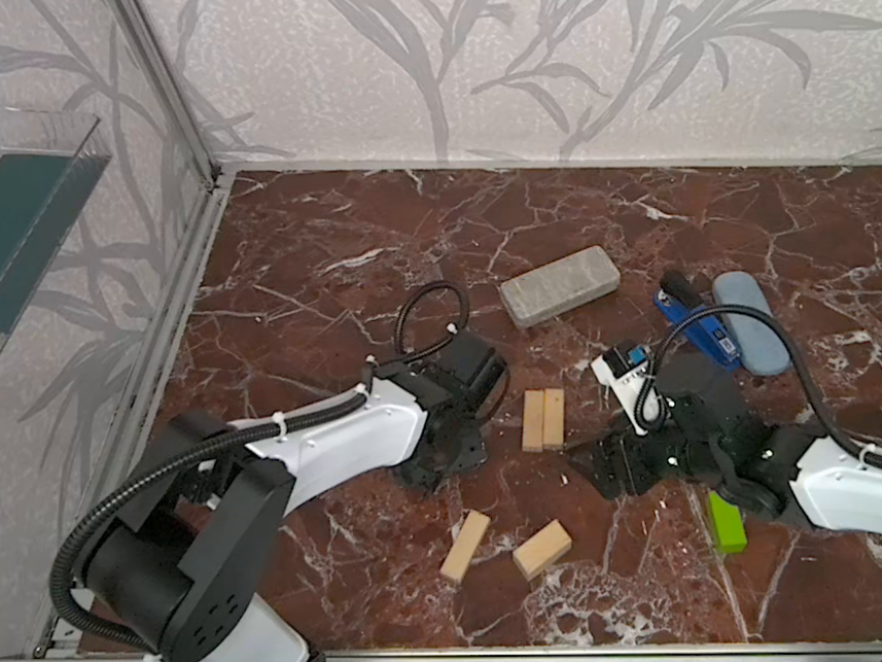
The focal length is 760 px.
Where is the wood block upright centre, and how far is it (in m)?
(532, 410), 0.953 m
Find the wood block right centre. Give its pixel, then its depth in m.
(553, 410), 0.956 m
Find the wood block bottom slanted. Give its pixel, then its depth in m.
(474, 525), 0.864 m
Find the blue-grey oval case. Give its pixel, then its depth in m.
(766, 349), 0.997 m
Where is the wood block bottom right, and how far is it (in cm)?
(553, 541), 83.8 cm
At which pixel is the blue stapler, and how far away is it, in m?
(710, 334), 0.993 m
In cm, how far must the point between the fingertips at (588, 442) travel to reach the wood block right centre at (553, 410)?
10.5
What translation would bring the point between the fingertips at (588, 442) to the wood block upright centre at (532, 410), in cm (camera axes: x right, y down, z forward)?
-6.4, -1.4, 9.4
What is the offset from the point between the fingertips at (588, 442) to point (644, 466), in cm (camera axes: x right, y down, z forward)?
5.2, 0.1, -8.8
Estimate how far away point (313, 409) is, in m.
0.571
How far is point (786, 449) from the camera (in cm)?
64.8
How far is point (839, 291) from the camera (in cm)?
109.0
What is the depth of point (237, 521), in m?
0.455
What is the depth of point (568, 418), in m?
0.957
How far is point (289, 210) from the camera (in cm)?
119.0
